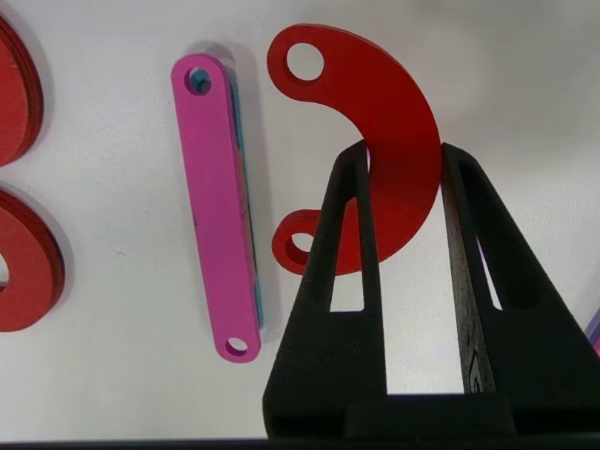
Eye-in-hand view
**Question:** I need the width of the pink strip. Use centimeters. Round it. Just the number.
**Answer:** 2

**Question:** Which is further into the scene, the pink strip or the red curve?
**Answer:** pink strip

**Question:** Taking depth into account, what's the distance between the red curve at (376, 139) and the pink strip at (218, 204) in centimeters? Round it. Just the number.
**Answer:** 8

